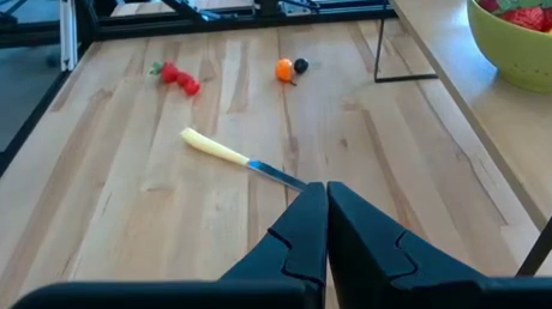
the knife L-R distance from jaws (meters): left 0.14
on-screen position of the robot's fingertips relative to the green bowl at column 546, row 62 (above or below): below
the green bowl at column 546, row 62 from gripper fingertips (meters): 0.27
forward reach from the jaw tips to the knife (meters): 0.39
